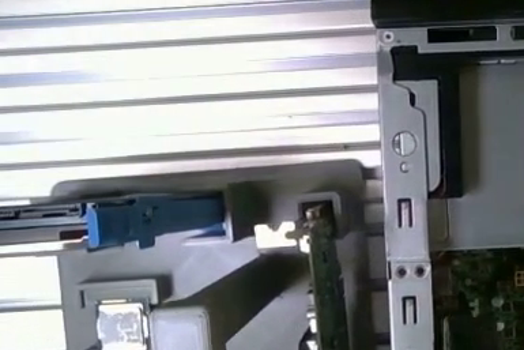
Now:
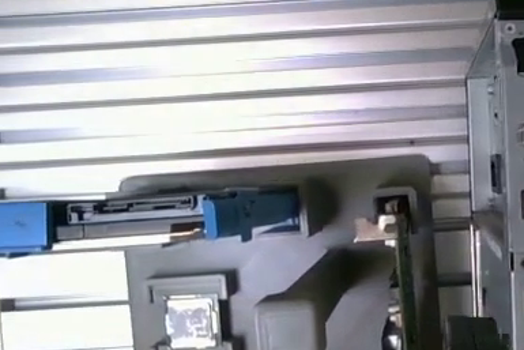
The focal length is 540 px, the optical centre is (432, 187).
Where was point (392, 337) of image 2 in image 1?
[310, 342]
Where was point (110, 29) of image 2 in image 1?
[42, 33]
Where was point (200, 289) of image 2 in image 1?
[131, 293]
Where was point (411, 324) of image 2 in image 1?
[333, 329]
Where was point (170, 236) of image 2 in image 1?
[63, 243]
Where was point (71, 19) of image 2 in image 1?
[2, 24]
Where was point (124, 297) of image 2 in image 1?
[57, 301]
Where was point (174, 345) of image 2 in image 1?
[105, 349]
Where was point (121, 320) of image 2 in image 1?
[55, 325]
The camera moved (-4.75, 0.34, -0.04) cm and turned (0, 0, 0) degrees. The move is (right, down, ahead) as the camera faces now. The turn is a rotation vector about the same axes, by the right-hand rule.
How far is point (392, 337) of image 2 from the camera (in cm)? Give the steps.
In image 1: (310, 342)
Lens distortion: small
With the camera's turn undone = (310, 342) rotated by (0, 0, 0) degrees = (310, 342)
Shift in x = 310 - 392 = -82 px
Pixels from centre = 310 - 432 = -122 px
Depth = (focal length × move right - pixels from centre × move ahead) / shift = (540 × (-4.75) - (-122) × (-0.04)) / (-82) = (-2565 - 4.88) / (-82) = -2569.88 / (-82) = 31.3 cm
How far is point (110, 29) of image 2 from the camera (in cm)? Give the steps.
In image 1: (42, 33)
Lens distortion: too large to triangulate
Depth by eye ≈ 37.3 cm
